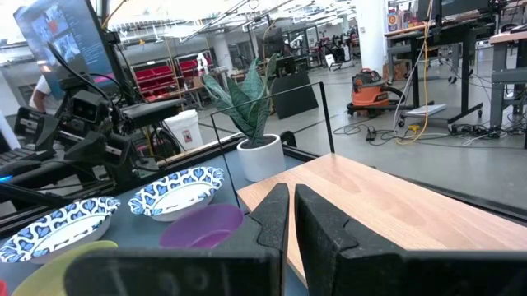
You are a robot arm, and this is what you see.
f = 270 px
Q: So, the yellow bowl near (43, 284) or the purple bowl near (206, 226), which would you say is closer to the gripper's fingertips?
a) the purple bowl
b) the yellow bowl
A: a
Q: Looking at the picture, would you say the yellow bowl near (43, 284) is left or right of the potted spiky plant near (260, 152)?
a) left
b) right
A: a
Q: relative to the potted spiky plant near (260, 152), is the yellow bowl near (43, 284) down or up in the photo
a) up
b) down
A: b
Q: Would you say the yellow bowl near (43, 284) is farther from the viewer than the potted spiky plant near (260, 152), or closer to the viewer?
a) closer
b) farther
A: a
